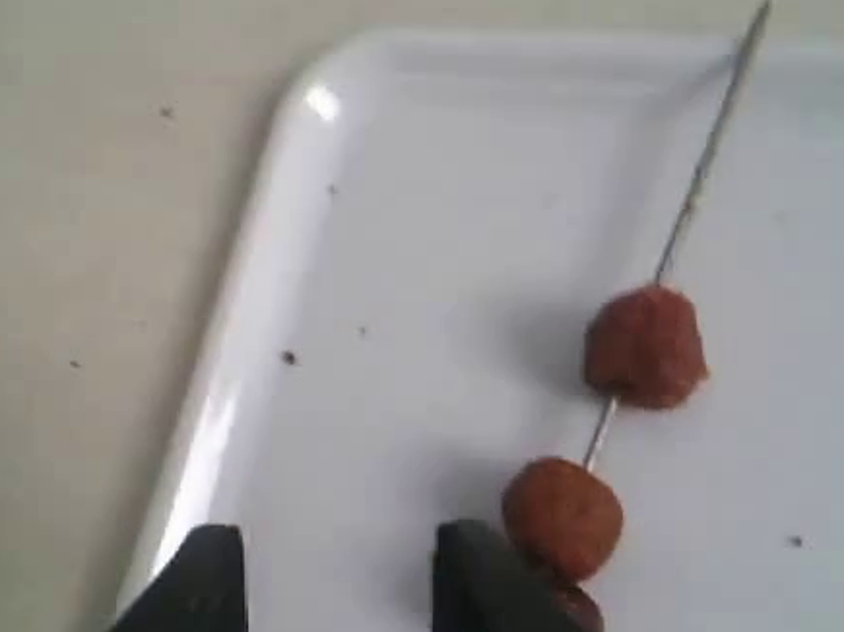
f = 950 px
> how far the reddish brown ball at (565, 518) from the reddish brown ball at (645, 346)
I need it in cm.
4.1 centimeters
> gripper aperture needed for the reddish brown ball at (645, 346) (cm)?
2.4 centimeters
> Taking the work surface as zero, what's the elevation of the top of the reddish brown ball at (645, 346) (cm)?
1.9 centimeters
